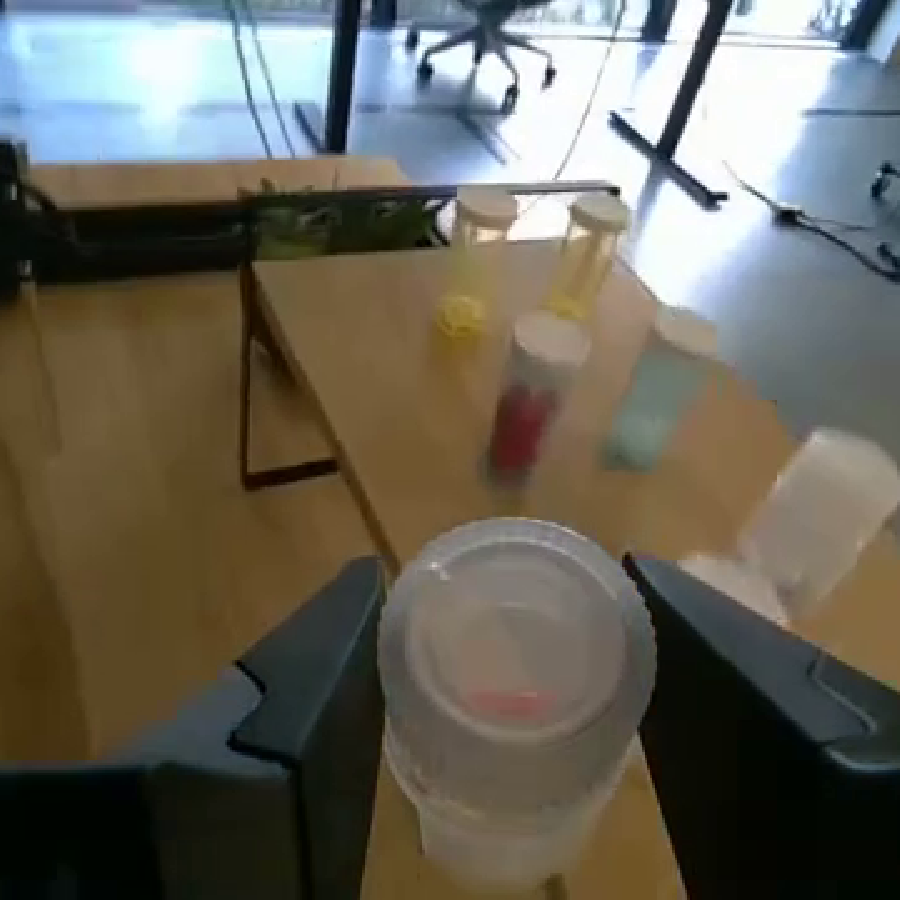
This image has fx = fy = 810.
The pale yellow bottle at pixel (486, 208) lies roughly 0.246 meters from the fingertips.
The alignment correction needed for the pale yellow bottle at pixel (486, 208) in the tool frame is 0.010 meters to the right and 0.033 meters up.
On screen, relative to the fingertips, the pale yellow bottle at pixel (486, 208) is higher.
